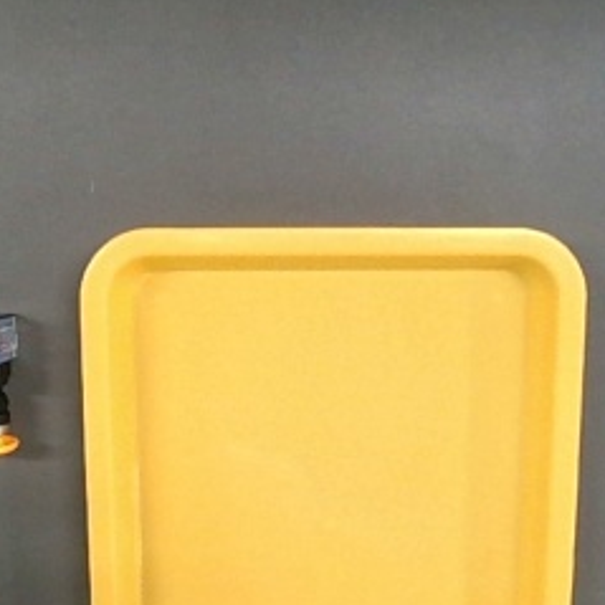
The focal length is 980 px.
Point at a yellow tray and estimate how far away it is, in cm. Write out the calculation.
Pixel: (332, 413)
Edge pixels: (89, 524), (572, 518)
Span in pixels = √((572 − 89)² + (524 − 518)²) = 483 px
Real span ≈ 26.4 cm
Distance = focal length × real span ÷ span in pixels = 980 × 26.4 ÷ 483 = 53.6 cm
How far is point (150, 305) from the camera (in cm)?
54.1
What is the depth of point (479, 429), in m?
0.55
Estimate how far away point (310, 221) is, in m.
0.54
